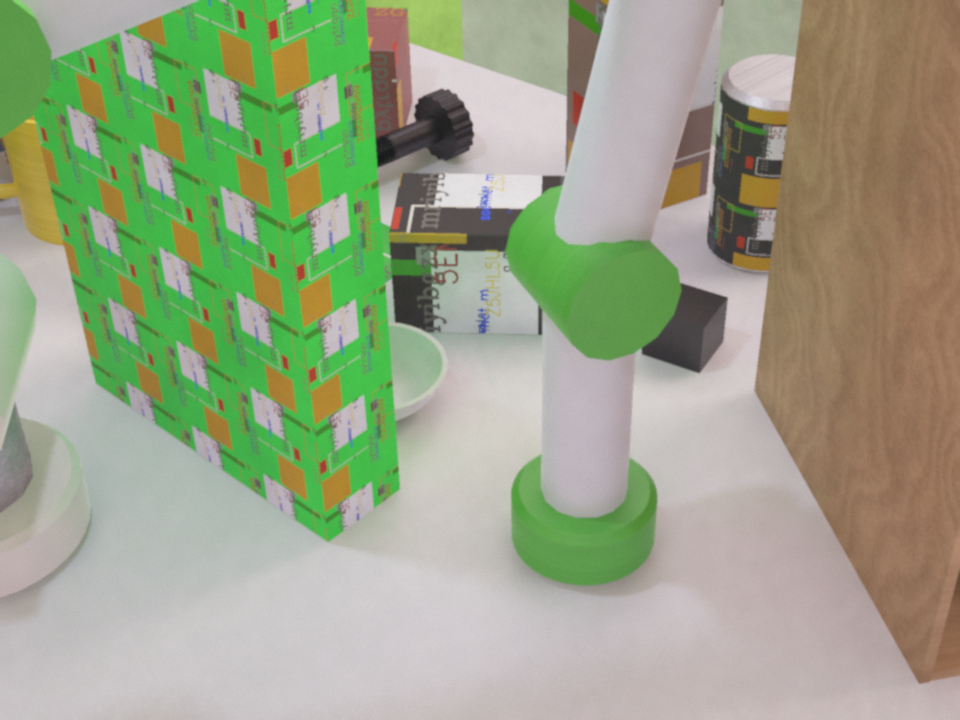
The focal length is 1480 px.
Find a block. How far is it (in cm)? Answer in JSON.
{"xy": [691, 330], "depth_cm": 83.9}
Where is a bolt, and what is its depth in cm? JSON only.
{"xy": [430, 130], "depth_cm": 102.2}
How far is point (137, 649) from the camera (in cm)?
70.0
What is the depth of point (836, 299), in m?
0.706
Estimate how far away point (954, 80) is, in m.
0.563
